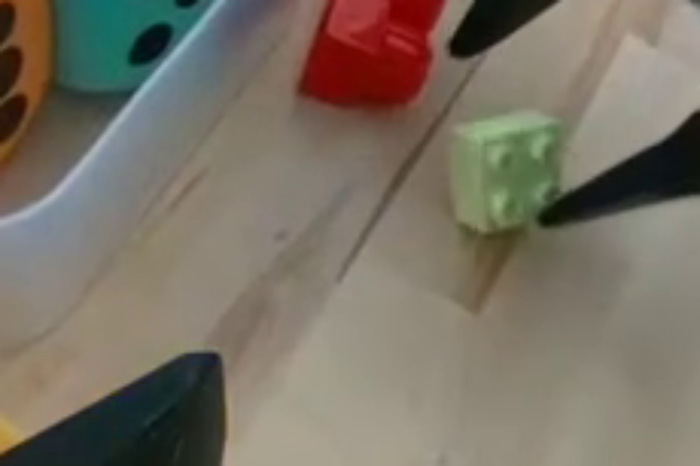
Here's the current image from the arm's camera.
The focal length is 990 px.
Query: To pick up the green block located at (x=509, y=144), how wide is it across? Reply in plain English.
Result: The span of the green block located at (x=509, y=144) from edge to edge is 1.4in.
